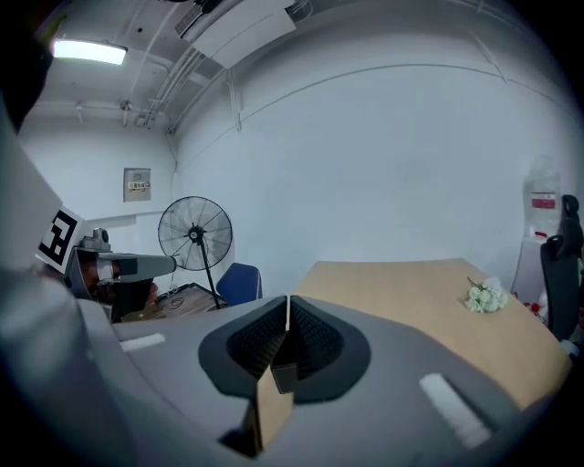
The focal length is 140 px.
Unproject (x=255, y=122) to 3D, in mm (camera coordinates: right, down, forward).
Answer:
(-311, -969, 1041)

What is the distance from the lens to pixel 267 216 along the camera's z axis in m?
1.128

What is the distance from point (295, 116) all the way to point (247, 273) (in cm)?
118.0

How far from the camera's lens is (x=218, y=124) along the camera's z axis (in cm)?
126.8

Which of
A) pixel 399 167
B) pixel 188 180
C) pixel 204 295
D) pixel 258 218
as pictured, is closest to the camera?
pixel 399 167

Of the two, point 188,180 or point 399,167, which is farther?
point 188,180

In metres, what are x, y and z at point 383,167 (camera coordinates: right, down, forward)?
(0.550, -0.374, 0.688)

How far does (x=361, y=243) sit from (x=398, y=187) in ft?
1.325

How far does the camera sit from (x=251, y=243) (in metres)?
1.270

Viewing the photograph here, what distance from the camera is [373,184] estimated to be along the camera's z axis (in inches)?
28.90

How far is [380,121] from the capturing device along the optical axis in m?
0.632

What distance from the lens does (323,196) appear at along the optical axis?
89.0 cm

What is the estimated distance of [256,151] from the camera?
3.535 ft

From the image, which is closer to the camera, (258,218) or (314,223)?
(314,223)

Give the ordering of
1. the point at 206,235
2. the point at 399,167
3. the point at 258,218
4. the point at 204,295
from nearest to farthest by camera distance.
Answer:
1. the point at 399,167
2. the point at 258,218
3. the point at 206,235
4. the point at 204,295

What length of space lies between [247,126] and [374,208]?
50.38 inches

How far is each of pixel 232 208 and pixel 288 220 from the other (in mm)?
653

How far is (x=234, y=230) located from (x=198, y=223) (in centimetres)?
39.1

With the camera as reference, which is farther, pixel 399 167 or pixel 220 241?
pixel 220 241

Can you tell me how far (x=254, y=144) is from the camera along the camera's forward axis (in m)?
1.082

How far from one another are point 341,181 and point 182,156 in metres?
2.490

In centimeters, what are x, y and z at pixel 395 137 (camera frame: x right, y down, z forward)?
(62.6, -55.7, 61.5)

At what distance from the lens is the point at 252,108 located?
103.3 cm
